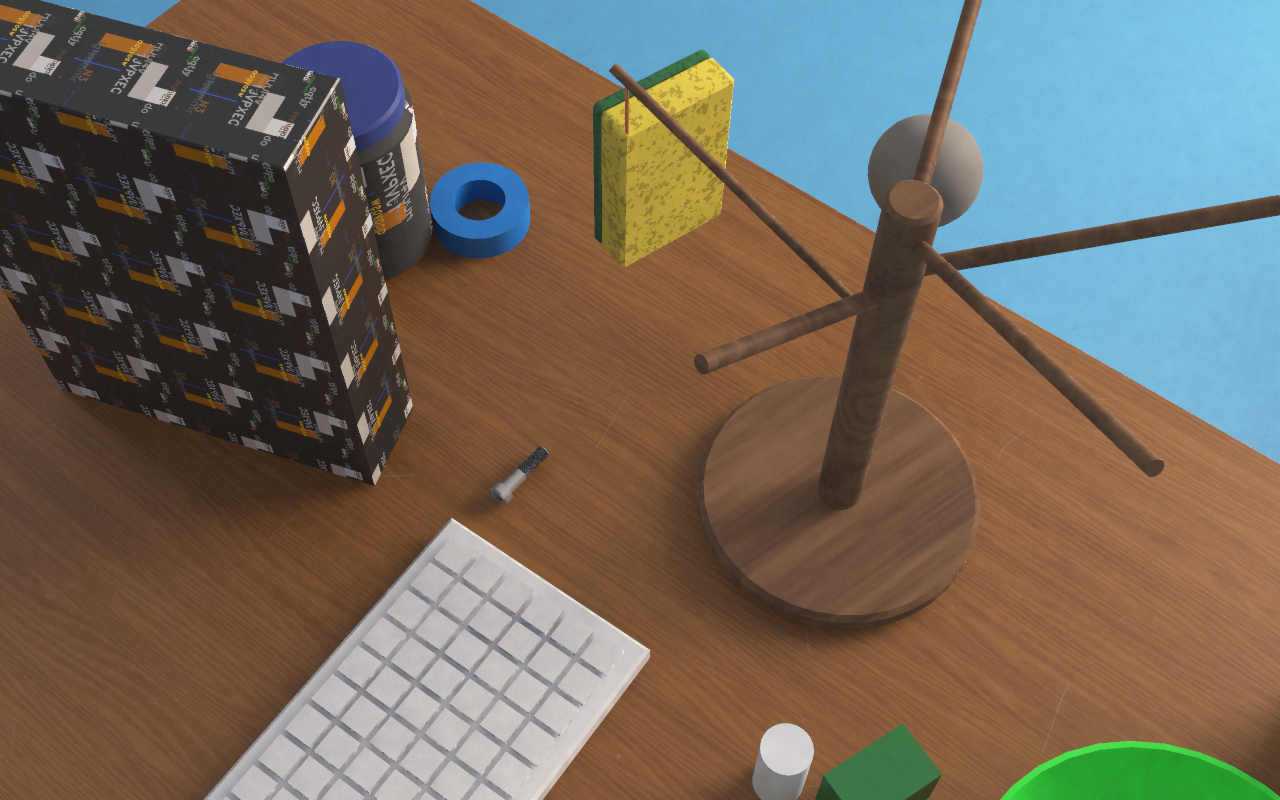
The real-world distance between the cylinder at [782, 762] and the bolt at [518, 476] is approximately 22.0 cm.
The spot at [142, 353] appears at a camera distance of 77.8 cm.
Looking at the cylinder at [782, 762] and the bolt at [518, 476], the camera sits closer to the cylinder.
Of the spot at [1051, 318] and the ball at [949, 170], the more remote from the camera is the spot at [1051, 318].
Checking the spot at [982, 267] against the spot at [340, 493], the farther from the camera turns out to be the spot at [982, 267].
